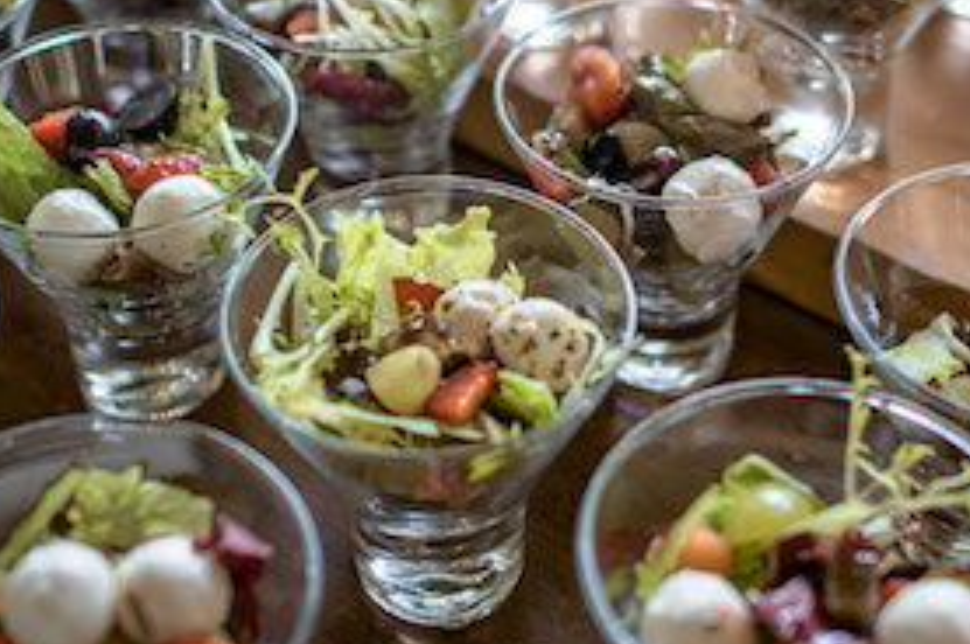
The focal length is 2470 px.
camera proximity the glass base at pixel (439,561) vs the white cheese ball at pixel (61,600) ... The white cheese ball.
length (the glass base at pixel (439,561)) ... 4 centimetres.
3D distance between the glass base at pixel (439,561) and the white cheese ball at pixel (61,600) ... 10 centimetres.
